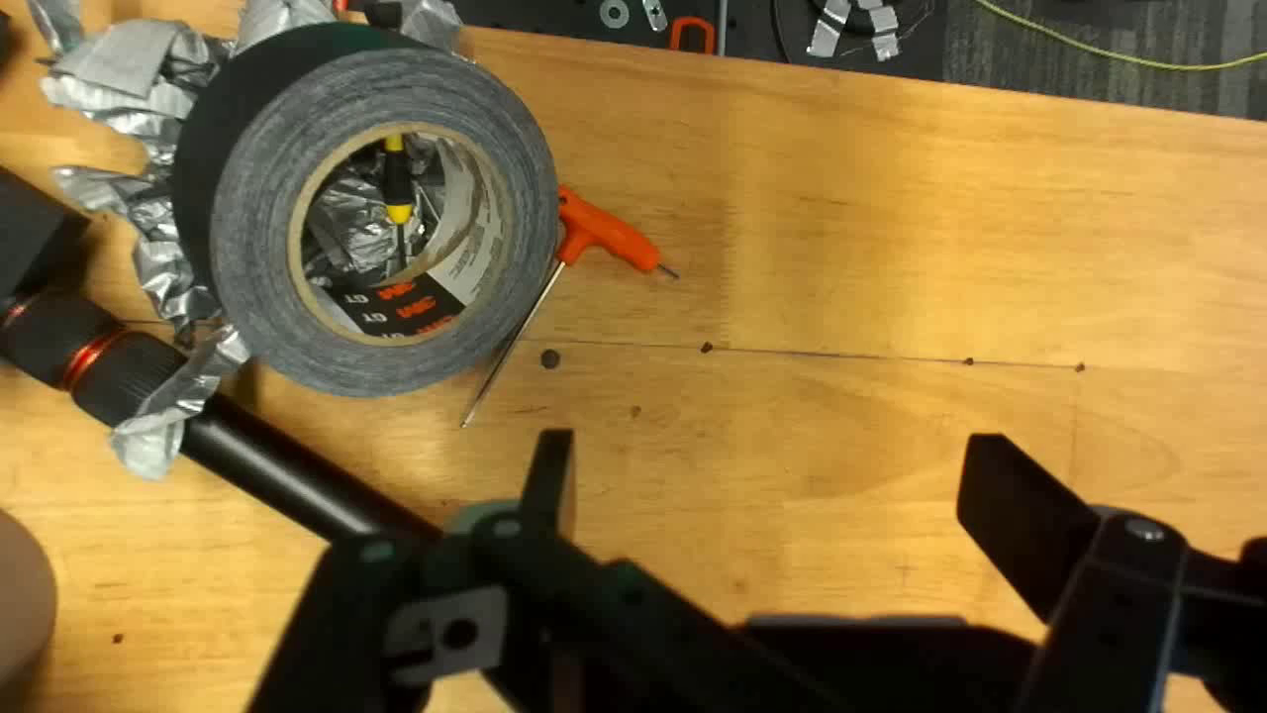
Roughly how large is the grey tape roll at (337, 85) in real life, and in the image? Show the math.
True size ≈ 12.0 cm
Opposite edges: (301, 382), (419, 45)
Size in the image = √((419 − 301)² + (382 − 45)²) = 357 px
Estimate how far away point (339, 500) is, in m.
0.291
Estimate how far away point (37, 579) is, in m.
0.302
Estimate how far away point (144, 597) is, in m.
0.319
